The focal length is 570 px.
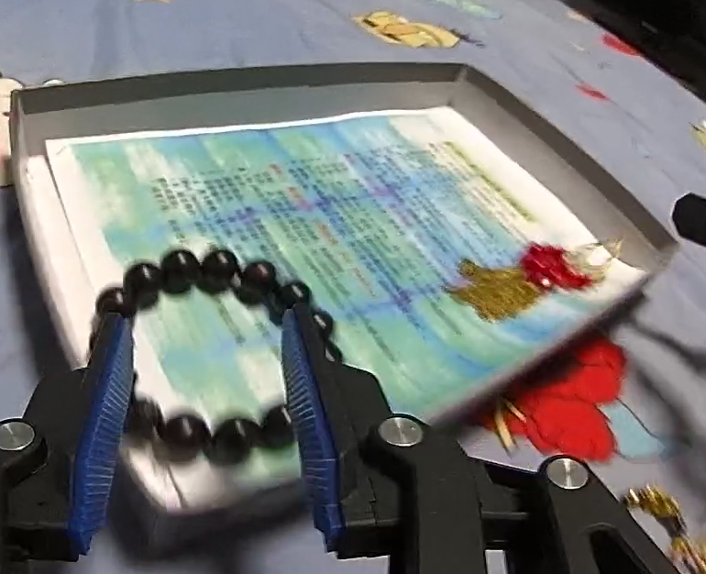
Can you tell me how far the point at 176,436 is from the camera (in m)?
0.149

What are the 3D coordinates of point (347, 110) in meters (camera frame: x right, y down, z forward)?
(-0.002, -0.103, 0.323)

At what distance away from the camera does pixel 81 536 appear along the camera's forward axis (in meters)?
0.065

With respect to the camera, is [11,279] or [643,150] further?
[643,150]

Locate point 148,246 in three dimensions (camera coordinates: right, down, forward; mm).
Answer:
(-78, -15, 207)

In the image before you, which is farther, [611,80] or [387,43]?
[611,80]

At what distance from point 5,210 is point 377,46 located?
35.2 cm

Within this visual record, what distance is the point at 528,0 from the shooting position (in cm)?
85.1

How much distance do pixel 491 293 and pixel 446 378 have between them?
0.059 metres

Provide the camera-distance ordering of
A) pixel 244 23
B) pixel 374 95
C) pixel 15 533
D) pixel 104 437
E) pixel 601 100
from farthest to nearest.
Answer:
1. pixel 601 100
2. pixel 244 23
3. pixel 374 95
4. pixel 104 437
5. pixel 15 533

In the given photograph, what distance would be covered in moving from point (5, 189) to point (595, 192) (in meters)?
0.313

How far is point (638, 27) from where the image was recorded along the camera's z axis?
4.593 feet

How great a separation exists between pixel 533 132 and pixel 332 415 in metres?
0.300

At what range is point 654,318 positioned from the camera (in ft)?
0.928

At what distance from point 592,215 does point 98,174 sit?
0.901 ft

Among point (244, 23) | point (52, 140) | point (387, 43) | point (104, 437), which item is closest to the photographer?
point (104, 437)

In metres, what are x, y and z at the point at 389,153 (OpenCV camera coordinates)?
(0.021, -0.073, 0.310)

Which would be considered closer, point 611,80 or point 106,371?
point 106,371

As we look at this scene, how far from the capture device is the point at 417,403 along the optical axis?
19.9 centimetres

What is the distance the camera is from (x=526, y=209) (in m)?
0.318

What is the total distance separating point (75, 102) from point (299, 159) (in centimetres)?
11.5

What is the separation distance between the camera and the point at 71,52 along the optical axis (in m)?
0.295

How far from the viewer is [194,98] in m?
0.254
